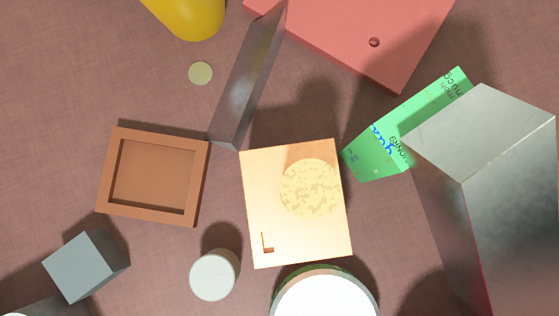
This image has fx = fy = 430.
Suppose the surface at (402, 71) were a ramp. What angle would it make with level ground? 0°
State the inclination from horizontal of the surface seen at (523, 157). 43°
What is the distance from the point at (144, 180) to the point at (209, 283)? 10.4 centimetres
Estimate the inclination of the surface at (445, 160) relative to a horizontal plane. 47°
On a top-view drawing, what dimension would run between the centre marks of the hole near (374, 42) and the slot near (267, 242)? 18.3 centimetres
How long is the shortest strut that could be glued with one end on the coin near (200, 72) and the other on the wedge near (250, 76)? 1.3 centimetres
